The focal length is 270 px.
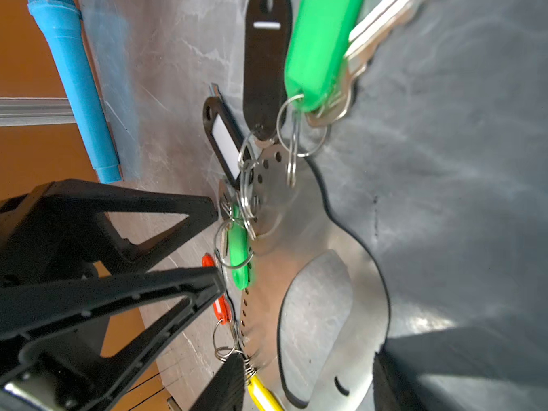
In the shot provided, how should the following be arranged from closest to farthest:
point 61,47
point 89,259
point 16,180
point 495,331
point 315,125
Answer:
point 495,331 < point 315,125 < point 89,259 < point 61,47 < point 16,180

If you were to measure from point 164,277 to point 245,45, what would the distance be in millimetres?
92

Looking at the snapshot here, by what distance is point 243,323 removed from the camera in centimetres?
18.2

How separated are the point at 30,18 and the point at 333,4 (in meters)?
0.67

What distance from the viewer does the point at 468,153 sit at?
0.06m

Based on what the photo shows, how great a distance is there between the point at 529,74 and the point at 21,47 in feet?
2.56

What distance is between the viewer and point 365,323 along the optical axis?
9.3 centimetres

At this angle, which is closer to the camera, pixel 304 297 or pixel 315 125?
pixel 315 125

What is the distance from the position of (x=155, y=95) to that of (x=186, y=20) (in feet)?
0.27

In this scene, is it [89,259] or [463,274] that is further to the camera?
[89,259]

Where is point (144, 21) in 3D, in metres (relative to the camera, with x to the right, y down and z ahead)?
(-0.089, -0.120, 0.206)

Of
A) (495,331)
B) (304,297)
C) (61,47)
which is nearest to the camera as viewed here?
(495,331)

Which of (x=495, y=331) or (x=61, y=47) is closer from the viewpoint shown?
(x=495, y=331)

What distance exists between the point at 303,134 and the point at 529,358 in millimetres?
85

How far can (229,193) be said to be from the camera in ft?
0.50

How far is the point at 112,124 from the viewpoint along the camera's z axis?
0.39 metres

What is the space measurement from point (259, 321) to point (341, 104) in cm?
12.6

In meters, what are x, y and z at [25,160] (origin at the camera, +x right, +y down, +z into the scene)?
(-0.562, -0.096, 0.705)

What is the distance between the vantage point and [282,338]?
147mm

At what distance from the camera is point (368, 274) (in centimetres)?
8.7

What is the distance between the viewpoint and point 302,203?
0.352ft

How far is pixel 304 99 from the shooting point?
89mm

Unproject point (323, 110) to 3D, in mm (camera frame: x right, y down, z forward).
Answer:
(16, -28, 85)
